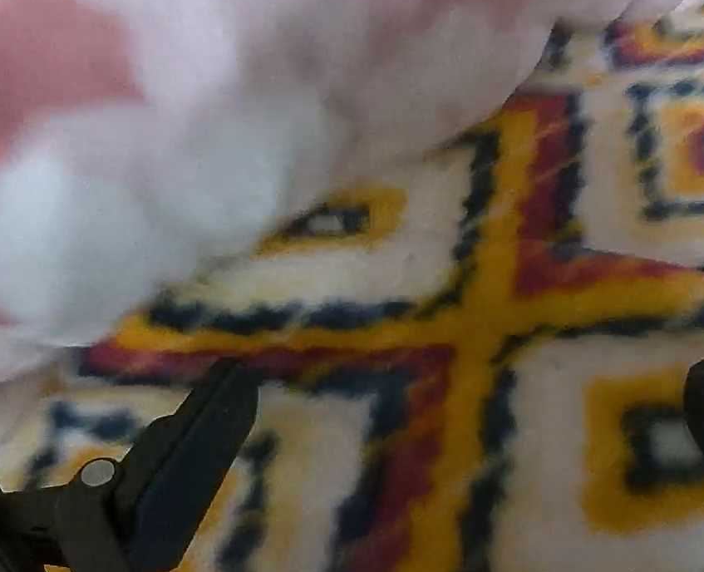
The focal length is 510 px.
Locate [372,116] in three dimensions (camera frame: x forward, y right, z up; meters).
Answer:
(0.127, 0.005, 0.043)

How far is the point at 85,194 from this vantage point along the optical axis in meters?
0.09

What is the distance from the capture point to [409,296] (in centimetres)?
12.8

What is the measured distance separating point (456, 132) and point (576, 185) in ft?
0.14

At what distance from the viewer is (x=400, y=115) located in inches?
5.19

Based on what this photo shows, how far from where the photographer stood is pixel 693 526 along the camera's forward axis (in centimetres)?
8.1

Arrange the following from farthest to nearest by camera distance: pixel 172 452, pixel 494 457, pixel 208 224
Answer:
pixel 208 224
pixel 494 457
pixel 172 452

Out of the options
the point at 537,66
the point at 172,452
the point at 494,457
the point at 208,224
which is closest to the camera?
the point at 172,452

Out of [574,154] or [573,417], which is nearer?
[573,417]

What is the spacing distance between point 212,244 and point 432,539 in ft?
0.29

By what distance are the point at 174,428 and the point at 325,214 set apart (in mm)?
80

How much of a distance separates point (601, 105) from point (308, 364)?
0.12 meters

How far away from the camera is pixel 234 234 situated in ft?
0.44

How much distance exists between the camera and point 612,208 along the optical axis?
125 mm

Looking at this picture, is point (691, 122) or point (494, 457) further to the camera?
point (691, 122)

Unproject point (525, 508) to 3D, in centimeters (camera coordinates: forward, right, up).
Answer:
(9.6, 3.3, -4.8)

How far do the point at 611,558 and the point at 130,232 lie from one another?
0.12 meters

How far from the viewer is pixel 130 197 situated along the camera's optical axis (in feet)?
0.33

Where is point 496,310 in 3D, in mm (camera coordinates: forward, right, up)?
(120, 35, -6)

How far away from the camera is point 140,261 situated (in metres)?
0.12

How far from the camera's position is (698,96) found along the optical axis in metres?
0.14

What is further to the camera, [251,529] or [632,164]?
[632,164]

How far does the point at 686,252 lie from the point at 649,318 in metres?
0.02
